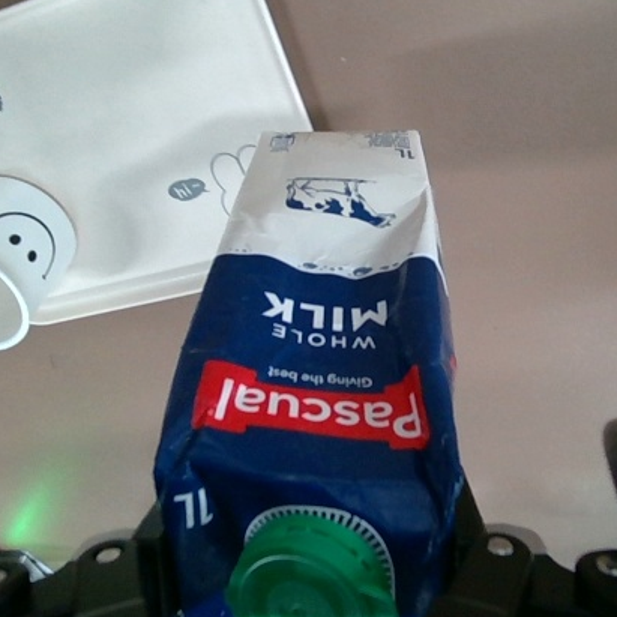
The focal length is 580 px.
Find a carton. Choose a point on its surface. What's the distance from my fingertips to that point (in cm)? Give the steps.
Where the fingertips would meet: at (319, 487), depth ≈ 16.4 cm
Carton: at (310, 364), depth ≈ 14.8 cm
Forward = object depth − fingertip depth = 14.8 − 16.4 = -1.6 cm
Right of the fingertips ≈ -0.1 cm
Down from the fingertips ≈ -3.7 cm
Straight-line distance = √(forward² + right² + down²) = √((-1.6)² + (-0.1)² + (-3.7)²) = 4.0 cm
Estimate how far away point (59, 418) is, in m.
0.584
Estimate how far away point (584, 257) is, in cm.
42.6
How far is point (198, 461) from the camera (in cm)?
12.2
